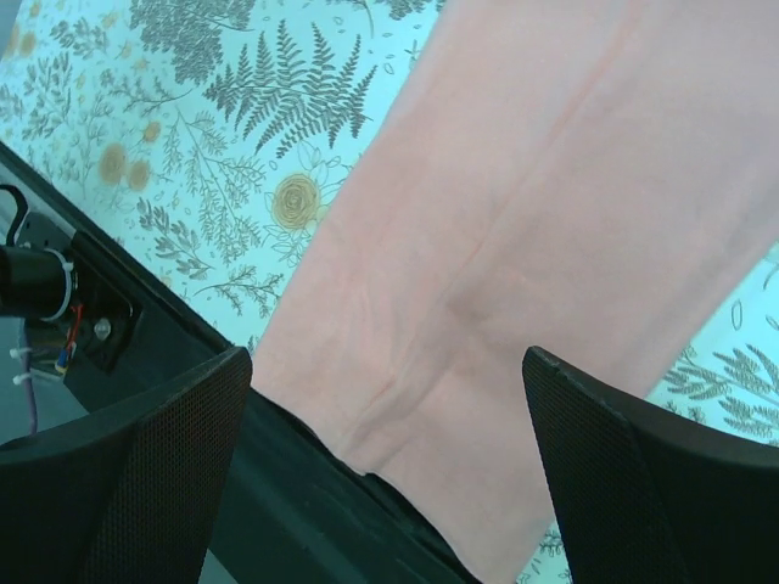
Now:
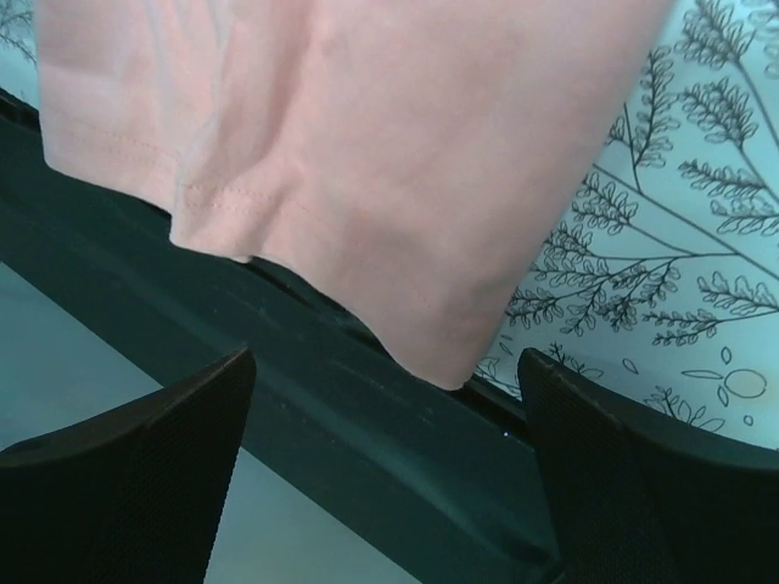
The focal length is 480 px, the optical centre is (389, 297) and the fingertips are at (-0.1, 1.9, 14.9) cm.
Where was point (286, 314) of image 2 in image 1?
[370, 517]
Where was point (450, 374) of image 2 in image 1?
[503, 580]
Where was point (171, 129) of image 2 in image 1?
[337, 381]
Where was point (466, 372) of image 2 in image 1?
[512, 581]
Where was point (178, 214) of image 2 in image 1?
[345, 439]
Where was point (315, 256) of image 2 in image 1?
[419, 482]
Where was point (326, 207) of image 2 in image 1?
[437, 453]
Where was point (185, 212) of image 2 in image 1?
[350, 439]
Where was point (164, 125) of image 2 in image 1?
[333, 377]
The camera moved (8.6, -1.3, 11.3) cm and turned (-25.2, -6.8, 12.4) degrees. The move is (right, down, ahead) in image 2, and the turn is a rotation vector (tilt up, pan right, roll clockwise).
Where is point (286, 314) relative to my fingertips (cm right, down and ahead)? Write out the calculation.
In image 1: (370, 517)
Lens distortion: small
With the camera's turn undone = (370, 517) rotated by (25.2, 6.8, -12.4) degrees = (449, 287)
Disparity in x = 449 - 286 = 163 px
Pixels from centre = 449 - 389 = 60 px
Depth = (focal length · move right - pixels from centre · move ahead) / disparity = (480 · 8.6 - 60 · 11.3) / 163 = (4128 - 678) / 163 = 3450 / 163 = 21.2 cm
Right of the camera = (x - centre x) · depth / focal length = (286 - 389) · 21.2 / 480 = -4.5 cm
Down from the camera = (y - centre y) · depth / focal length = (314 - 297) · 21.2 / 480 = 0.8 cm
Offset = (right, down, depth) - fingertips = (-4.5, 0.8, 21.2) - (-0.1, 1.9, 14.9) = (-4.4, -1.1, 6.3) cm
Between the fingers? no
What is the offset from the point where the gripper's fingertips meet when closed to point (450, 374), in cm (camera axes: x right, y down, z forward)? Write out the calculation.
In image 1: (503, 580)
Lens distortion: small
With the camera's turn undone = (503, 580) rotated by (25.2, 6.8, -12.4) degrees = (579, 316)
Disparity in x = 579 - 450 = 129 px
Pixels from centre = 579 - 389 = 190 px
Depth = (focal length · move right - pixels from centre · move ahead) / disparity = (480 · 8.6 - 190 · 11.3) / 129 = (4128 - 2147) / 129 = 1981 / 129 = 15.4 cm
Right of the camera = (x - centre x) · depth / focal length = (450 - 389) · 15.4 / 480 = 2.0 cm
Down from the camera = (y - centre y) · depth / focal length = (374 - 297) · 15.4 / 480 = 2.5 cm
Offset = (right, down, depth) - fingertips = (2.0, 2.5, 15.4) - (-0.1, 1.9, 14.9) = (2.1, 0.6, 0.5) cm
Between the fingers? maybe
